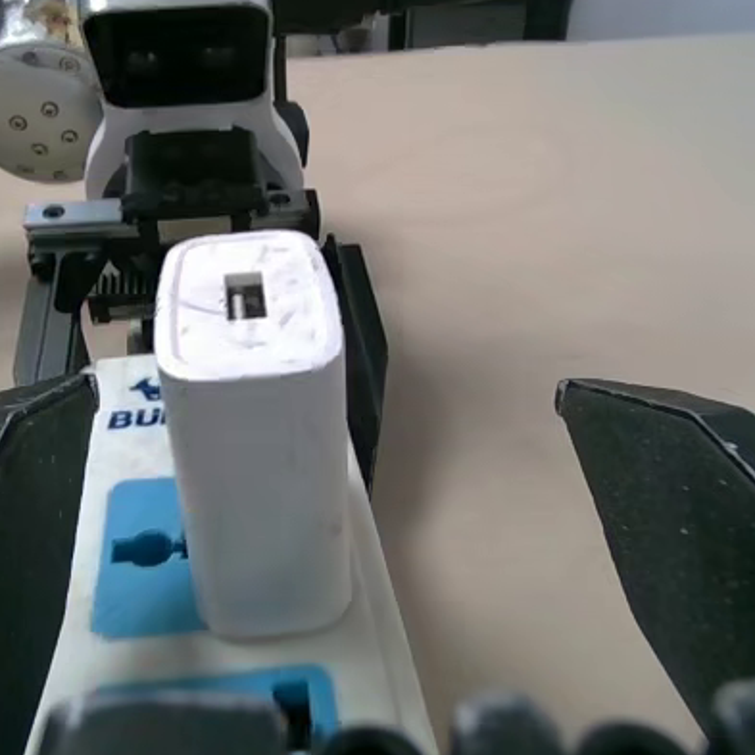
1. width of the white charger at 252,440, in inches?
1.0 in
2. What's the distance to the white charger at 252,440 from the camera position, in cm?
10.3 cm
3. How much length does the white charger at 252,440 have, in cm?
6.3 cm
